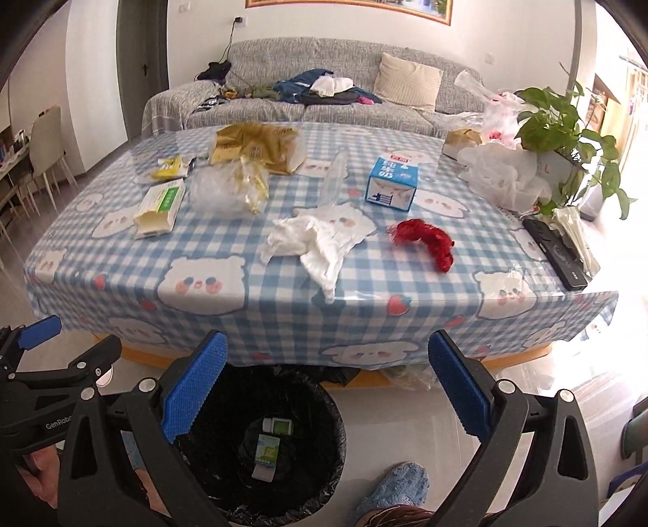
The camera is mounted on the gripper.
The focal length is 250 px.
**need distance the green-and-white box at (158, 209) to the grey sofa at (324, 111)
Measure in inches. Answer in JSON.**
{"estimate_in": 39.9}

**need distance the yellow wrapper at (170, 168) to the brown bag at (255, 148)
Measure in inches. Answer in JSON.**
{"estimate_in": 6.3}

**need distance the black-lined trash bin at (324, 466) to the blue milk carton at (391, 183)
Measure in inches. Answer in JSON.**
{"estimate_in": 17.0}

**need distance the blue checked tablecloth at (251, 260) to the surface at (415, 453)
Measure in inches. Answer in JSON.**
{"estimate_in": 24.4}

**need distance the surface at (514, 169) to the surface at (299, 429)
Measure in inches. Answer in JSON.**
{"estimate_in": 27.2}

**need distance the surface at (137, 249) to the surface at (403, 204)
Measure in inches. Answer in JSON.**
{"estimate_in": 14.0}

